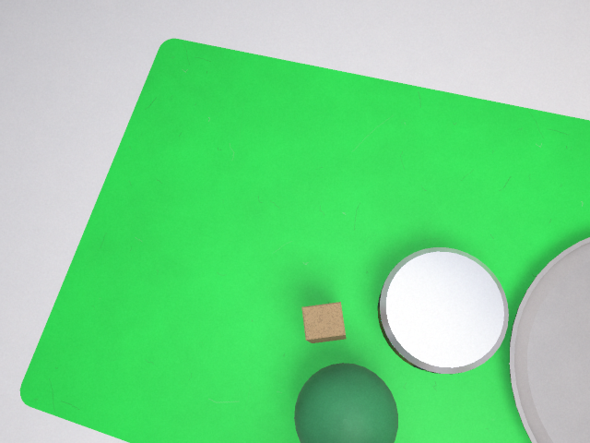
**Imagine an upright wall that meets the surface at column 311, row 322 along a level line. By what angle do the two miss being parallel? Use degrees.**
90°

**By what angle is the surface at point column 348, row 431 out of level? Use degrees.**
9°

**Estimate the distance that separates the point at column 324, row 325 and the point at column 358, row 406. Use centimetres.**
5.2 cm

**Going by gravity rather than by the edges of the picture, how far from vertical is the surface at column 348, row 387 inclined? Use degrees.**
54°

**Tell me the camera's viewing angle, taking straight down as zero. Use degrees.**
17°

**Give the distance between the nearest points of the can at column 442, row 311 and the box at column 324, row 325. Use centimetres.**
2.5 cm

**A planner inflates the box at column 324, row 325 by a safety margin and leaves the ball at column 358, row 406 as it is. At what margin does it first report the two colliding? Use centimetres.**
1.7 cm

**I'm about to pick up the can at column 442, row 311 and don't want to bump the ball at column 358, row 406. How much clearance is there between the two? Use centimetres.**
2.1 cm

